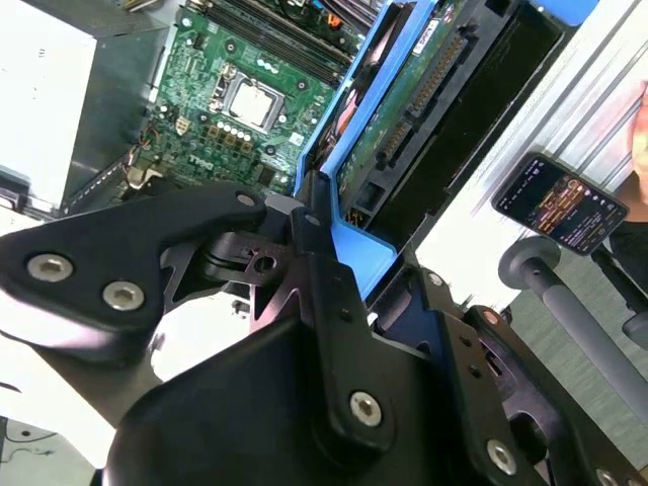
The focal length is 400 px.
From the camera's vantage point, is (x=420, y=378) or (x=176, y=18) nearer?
(x=420, y=378)

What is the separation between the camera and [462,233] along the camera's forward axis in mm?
505

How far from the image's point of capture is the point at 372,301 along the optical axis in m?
0.137

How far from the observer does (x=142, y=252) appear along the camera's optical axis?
0.256 ft

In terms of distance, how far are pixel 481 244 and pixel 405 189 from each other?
1.384ft

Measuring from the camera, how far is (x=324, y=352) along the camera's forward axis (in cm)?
7.2

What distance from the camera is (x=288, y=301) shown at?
9.6 centimetres

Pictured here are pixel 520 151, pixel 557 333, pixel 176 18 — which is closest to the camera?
pixel 176 18

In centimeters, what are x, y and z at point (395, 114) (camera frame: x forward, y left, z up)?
(12.7, -2.3, 4.0)

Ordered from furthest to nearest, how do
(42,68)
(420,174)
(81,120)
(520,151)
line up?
(520,151) > (81,120) > (42,68) > (420,174)

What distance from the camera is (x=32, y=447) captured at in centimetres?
181.5

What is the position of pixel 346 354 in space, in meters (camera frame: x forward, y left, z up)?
(0.074, -0.004, -0.021)

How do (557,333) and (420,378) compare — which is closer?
(420,378)

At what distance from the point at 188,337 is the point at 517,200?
1.571ft

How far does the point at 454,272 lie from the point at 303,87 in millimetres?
309

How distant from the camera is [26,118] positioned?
0.268 meters

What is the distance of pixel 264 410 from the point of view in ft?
0.212

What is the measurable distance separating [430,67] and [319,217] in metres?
0.055

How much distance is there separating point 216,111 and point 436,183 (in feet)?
1.065

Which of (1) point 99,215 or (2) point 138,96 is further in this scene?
(2) point 138,96

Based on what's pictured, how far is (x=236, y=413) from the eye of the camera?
62 mm

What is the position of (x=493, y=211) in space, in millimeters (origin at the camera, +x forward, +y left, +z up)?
(490, -209, 36)

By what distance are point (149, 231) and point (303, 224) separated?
43 mm
